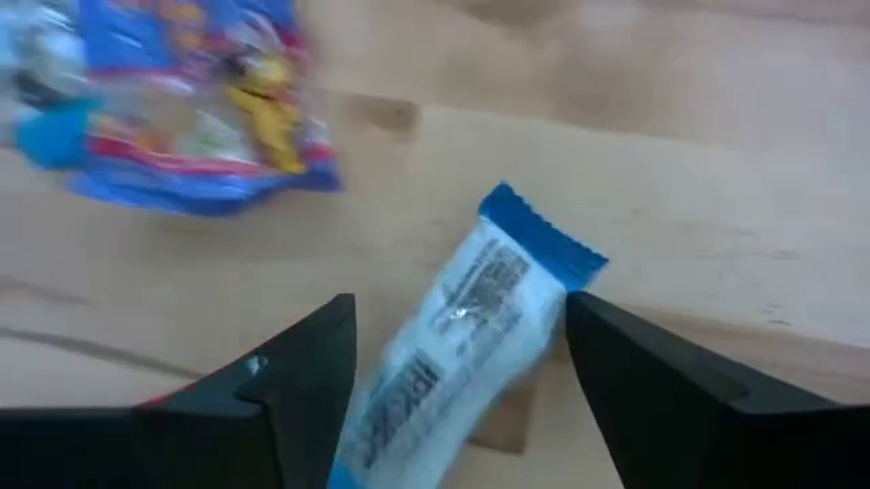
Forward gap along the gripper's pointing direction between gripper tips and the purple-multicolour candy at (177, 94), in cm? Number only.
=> 3.2
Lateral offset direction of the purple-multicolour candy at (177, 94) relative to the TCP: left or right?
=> left
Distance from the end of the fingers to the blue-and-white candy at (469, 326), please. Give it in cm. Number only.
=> 0.4
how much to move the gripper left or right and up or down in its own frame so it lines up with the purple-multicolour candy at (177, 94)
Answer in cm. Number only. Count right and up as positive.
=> [-8.2, 5.1]
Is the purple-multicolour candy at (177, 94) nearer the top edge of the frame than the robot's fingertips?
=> yes
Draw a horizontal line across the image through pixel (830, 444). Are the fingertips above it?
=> yes
